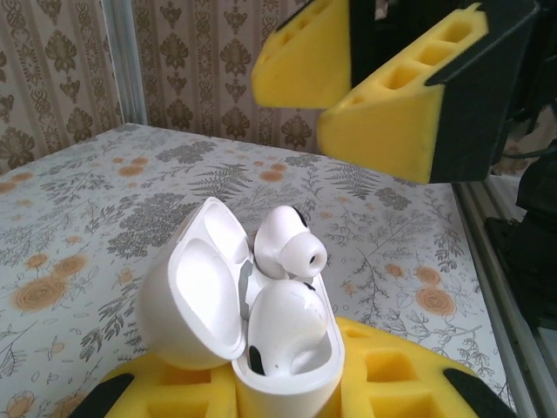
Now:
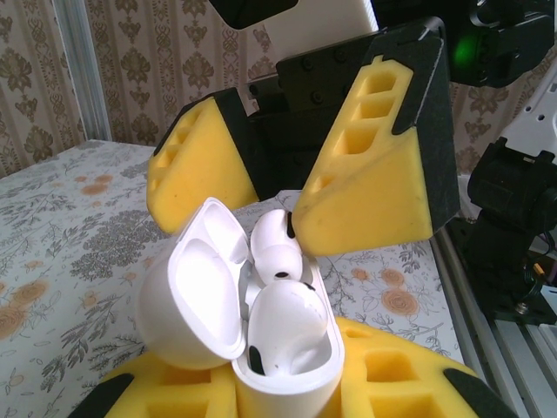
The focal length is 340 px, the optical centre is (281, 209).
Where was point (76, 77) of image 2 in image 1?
[116, 60]
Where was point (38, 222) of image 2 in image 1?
[78, 199]
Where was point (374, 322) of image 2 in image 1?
[408, 320]
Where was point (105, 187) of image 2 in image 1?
[141, 169]
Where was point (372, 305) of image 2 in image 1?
[407, 302]
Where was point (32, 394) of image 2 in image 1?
[72, 362]
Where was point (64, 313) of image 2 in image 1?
[102, 287]
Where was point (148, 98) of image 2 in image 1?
[184, 84]
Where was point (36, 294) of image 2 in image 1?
[76, 268]
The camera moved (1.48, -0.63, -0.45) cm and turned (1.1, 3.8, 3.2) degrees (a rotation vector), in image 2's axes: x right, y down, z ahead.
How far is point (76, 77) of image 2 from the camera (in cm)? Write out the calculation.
In image 1: (116, 60)
Lens distortion: small
Without the rotation = (116, 60) rotated by (-1.1, -3.8, -3.2) degrees = (80, 73)
Disparity in x = 80 - 76 = 4 px, too small to triangulate
Depth by eye ≈ 72.2 cm
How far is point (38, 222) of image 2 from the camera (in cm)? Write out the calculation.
In image 1: (78, 199)
Lens distortion: small
Without the rotation = (78, 199) rotated by (-1.1, -3.8, -3.2) degrees = (46, 218)
Disparity in x = 46 - 38 = 8 px, too small to triangulate
Depth by eye ≈ 46.8 cm
